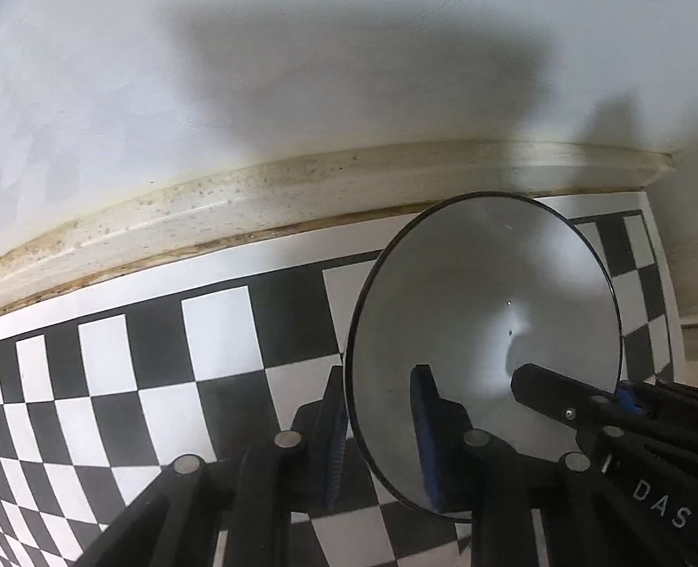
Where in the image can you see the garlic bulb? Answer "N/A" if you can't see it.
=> N/A
